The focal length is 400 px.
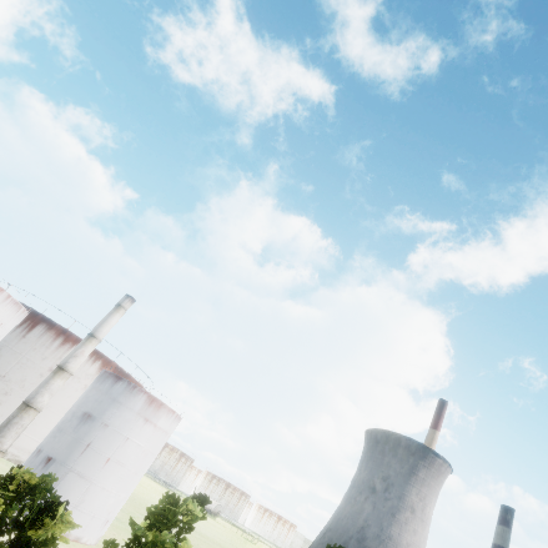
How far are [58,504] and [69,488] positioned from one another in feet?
96.1

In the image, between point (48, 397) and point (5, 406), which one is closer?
point (48, 397)

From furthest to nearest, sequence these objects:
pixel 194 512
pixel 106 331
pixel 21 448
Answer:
1. pixel 21 448
2. pixel 106 331
3. pixel 194 512

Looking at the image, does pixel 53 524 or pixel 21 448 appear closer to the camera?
pixel 53 524

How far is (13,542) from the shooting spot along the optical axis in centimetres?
2230

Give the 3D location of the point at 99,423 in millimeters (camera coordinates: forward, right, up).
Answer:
(51660, -20993, -18853)

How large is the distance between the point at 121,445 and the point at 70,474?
230 inches

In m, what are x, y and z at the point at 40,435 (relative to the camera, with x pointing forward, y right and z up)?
(78.48, -42.10, -30.27)

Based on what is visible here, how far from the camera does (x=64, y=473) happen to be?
4858 centimetres

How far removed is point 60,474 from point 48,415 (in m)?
35.6

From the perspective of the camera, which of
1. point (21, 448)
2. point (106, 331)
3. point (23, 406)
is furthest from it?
point (21, 448)

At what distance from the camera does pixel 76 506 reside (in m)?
47.7

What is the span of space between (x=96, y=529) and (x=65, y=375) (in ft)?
62.9

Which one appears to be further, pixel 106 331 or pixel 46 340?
pixel 46 340

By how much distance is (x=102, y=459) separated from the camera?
1972 inches

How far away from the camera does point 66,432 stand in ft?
169

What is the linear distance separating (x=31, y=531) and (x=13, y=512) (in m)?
3.61

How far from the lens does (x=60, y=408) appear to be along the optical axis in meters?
80.8

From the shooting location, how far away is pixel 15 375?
78.7 m

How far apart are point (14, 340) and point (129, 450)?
4302 cm

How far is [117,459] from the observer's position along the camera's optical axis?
50.9 metres

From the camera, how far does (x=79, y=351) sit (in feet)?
165

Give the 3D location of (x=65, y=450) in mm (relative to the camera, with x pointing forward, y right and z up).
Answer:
(50060, -24180, -21264)
